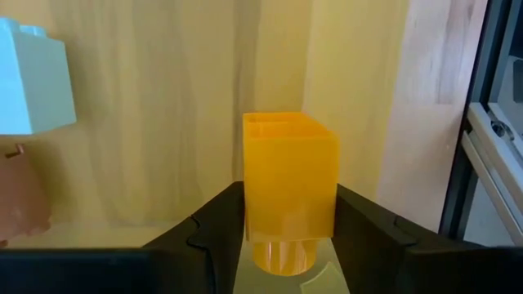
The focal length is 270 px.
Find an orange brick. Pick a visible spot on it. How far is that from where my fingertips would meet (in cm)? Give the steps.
Where the fingertips would meet: pixel (287, 195), depth ≈ 11.0 cm
Orange brick: pixel (291, 184), depth ≈ 8.5 cm
Forward = object depth - fingertip depth = 8.5 - 11.0 = -2.5 cm
Right of the fingertips ≈ -0.1 cm
Down from the fingertips ≈ -0.8 cm
Total distance = sqrt(forward^2 + right^2 + down^2) = sqrt((-2.5)^2 + (-0.1)^2 + (-0.8)^2) = 2.6 cm
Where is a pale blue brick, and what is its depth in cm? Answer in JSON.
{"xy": [29, 77], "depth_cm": 10.1}
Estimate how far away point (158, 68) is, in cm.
13.1
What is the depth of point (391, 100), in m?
0.15
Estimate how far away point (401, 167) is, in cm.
16.6
